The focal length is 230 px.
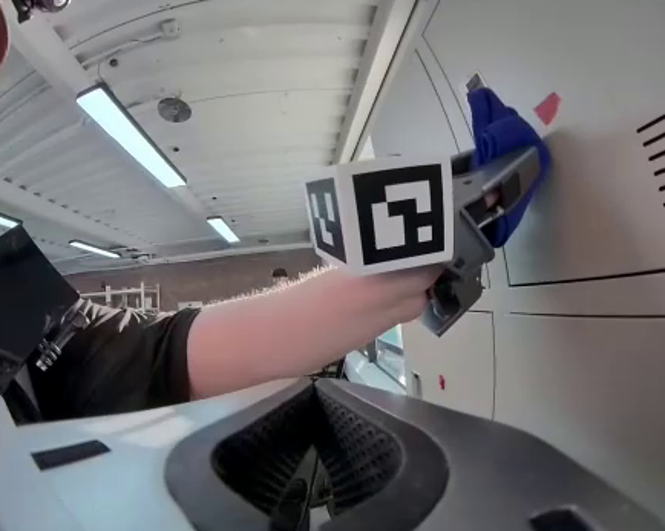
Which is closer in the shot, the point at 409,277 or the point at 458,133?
the point at 409,277

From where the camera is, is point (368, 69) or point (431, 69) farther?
point (368, 69)

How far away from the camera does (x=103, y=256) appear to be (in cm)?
351.3

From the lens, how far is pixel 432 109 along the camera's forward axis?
323mm

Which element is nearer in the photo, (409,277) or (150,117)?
(409,277)

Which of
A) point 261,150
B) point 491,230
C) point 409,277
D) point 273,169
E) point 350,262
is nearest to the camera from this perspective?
point 350,262

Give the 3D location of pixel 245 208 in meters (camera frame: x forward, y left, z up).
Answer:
(3.321, 1.305, 0.866)

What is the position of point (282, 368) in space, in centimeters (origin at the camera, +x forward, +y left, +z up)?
(17.9, 4.1, -8.5)

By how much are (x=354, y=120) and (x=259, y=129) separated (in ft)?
2.694

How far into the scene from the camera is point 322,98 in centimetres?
158.9

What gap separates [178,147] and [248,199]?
4.406ft

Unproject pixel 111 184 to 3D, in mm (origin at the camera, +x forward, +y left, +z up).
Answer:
(1884, 2458, 931)

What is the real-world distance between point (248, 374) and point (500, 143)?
11.16 inches

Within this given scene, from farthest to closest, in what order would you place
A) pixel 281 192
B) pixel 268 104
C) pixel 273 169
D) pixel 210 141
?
pixel 281 192 > pixel 273 169 > pixel 210 141 > pixel 268 104

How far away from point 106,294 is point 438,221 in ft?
19.934

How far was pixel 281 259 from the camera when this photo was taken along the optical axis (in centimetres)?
461.4

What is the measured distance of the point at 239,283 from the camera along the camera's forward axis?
436.5 centimetres

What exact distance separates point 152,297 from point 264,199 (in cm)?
332.7

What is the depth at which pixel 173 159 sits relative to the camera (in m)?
1.890

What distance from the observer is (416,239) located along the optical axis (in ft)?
0.426

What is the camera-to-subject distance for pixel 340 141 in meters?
2.046

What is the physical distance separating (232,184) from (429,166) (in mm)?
2943

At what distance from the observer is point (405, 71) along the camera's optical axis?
367 mm
